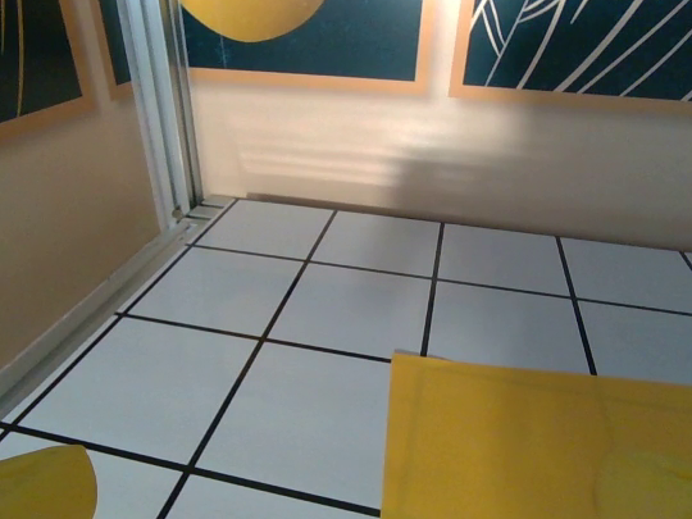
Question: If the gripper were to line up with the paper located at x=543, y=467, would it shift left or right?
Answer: Relative to my fingers, the paper located at x=543, y=467 is on my right.

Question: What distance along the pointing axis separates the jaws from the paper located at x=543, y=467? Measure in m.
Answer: Looking down the gripper's axis, the fingertips are behind the paper located at x=543, y=467 by 0.111 m.

